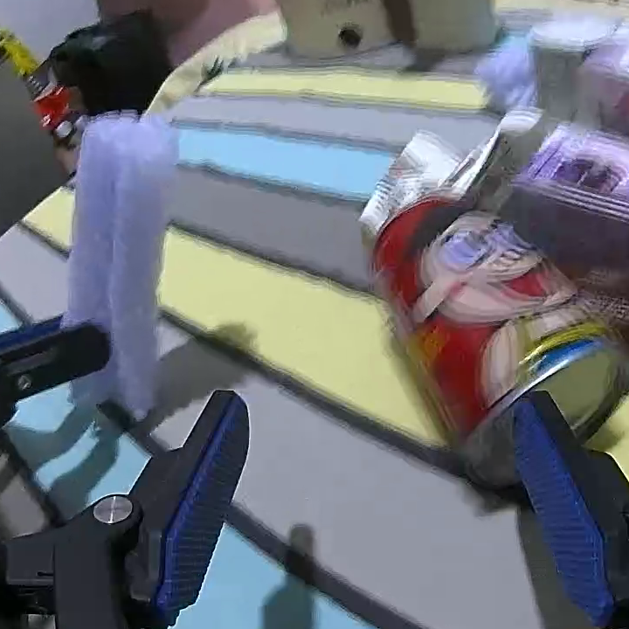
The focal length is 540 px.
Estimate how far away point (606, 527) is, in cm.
7.1
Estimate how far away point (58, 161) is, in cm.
78.3
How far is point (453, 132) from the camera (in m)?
0.309
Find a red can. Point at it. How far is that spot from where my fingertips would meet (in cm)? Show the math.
Where the fingertips would meet: at (377, 418), depth ~ 12.9 cm
Red can: at (487, 314), depth ~ 13.5 cm
Ahead = object depth - fingertip depth = 13.5 - 12.9 = 0.6 cm
Right of the fingertips ~ 2.8 cm
Down from the fingertips ~ -2.5 cm
Straight-line distance = sqrt(ahead**2 + right**2 + down**2) = sqrt(0.6**2 + 2.8**2 + (-2.5)**2) = 3.8 cm
